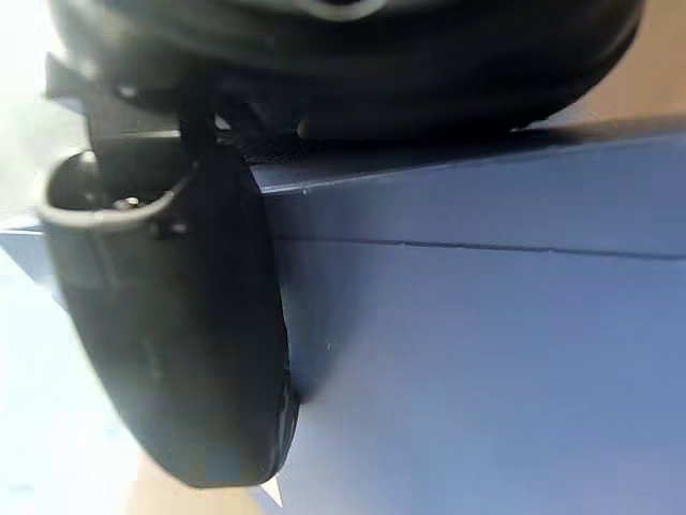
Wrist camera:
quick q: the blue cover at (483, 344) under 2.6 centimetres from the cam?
no
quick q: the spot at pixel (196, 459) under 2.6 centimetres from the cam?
no
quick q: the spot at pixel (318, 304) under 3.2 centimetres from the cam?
no
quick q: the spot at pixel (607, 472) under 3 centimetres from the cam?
no
